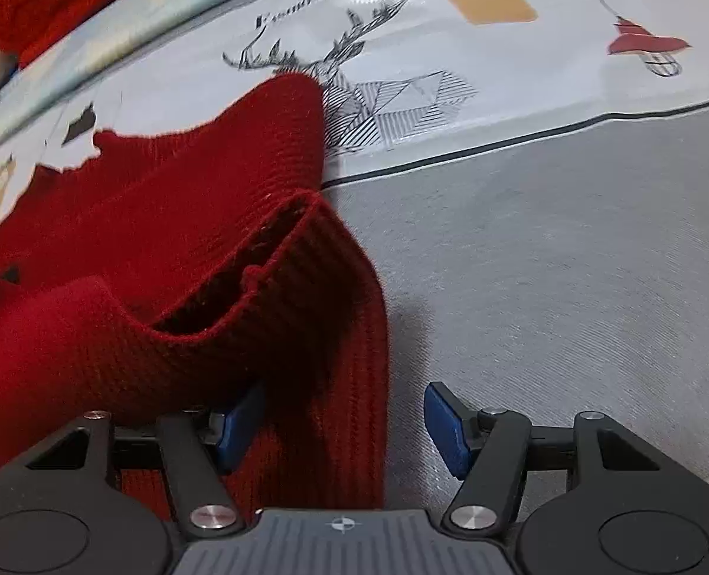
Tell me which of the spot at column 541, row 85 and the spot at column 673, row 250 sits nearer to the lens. the spot at column 673, row 250
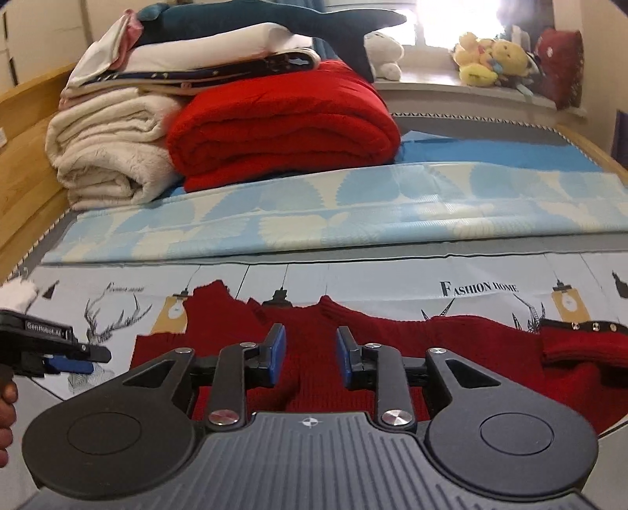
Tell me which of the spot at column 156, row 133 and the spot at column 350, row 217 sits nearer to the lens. the spot at column 350, row 217
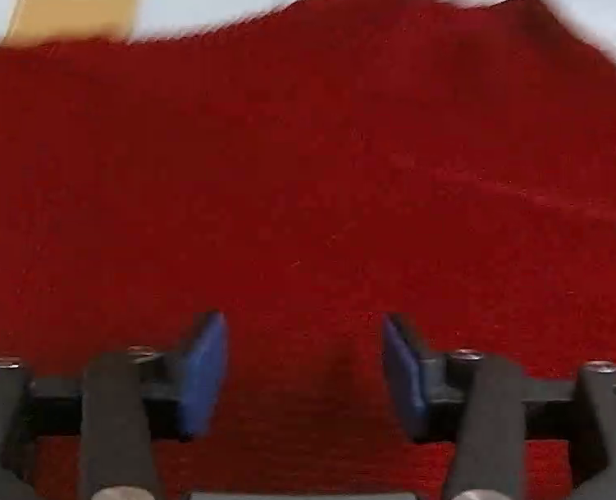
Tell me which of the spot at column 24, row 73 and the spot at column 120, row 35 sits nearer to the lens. the spot at column 24, row 73
